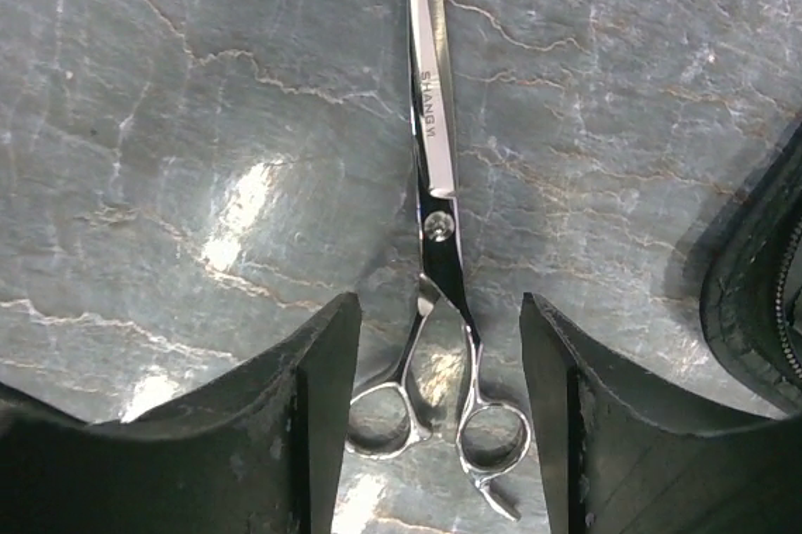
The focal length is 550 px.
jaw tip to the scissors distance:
0.008 m
